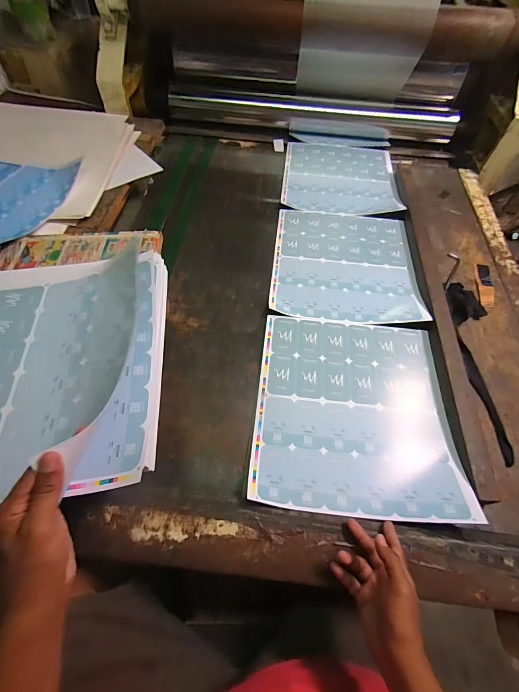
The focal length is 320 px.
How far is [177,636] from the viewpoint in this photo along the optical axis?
0.483m

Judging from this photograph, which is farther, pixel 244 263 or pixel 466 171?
pixel 466 171

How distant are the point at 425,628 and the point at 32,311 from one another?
155.6 centimetres

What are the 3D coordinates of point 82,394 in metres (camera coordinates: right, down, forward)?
(-0.228, 0.063, 0.411)

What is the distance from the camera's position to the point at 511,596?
1.494 ft

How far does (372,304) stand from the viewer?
750mm

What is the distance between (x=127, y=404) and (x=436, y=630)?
1.396m

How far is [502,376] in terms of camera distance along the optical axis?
65.8 centimetres

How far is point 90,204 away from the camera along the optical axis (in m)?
0.764

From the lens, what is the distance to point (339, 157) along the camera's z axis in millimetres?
1109

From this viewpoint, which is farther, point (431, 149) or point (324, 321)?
point (431, 149)

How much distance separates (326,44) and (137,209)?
76.3cm

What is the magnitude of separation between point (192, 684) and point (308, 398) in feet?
1.464

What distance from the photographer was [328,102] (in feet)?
3.869

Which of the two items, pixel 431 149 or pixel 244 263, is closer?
pixel 244 263

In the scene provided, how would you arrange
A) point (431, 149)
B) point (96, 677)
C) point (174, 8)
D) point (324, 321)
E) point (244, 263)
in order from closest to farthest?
1. point (96, 677)
2. point (324, 321)
3. point (244, 263)
4. point (174, 8)
5. point (431, 149)

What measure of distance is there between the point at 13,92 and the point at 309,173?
3.653ft

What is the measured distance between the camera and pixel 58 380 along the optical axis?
1.428 feet

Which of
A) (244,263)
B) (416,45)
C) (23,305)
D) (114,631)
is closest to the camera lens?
(114,631)

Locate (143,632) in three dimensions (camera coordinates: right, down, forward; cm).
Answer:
(-16.3, 40.4, 44.9)

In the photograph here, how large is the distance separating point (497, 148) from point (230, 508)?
1.324 m

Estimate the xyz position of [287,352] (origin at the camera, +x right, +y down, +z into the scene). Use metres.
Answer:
(0.059, 0.014, 0.675)

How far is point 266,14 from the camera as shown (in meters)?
1.027
